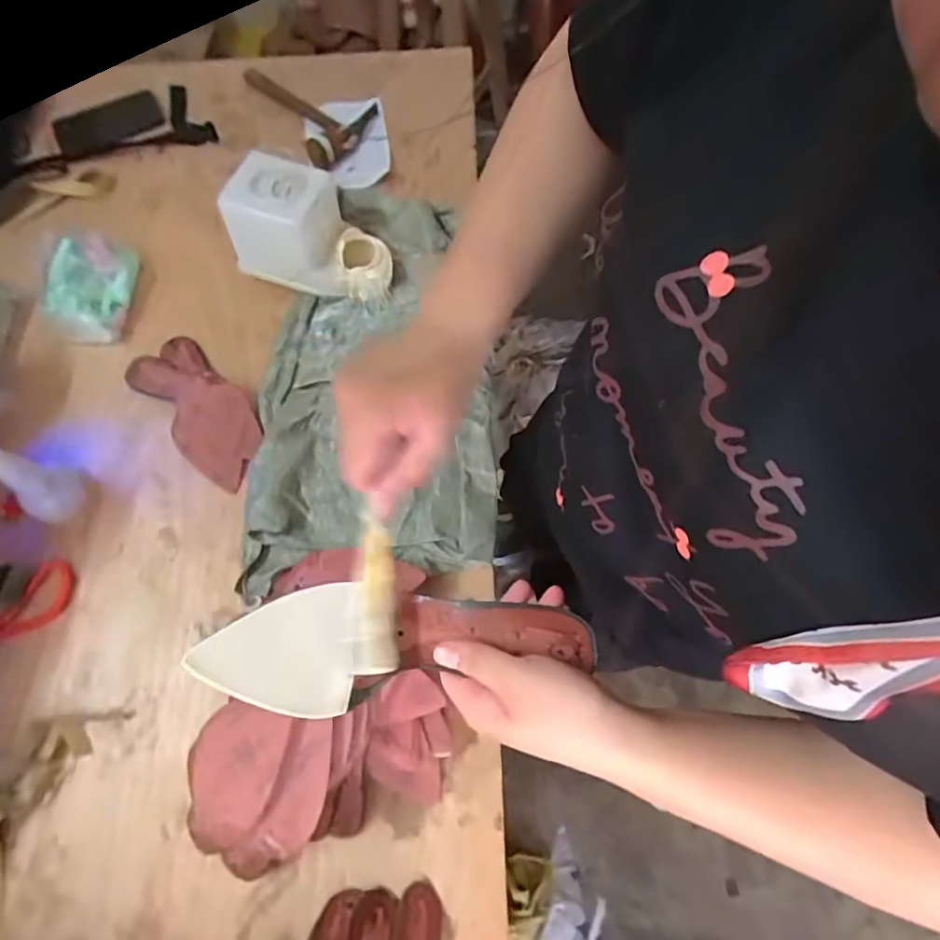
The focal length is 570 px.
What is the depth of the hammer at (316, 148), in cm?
83.3
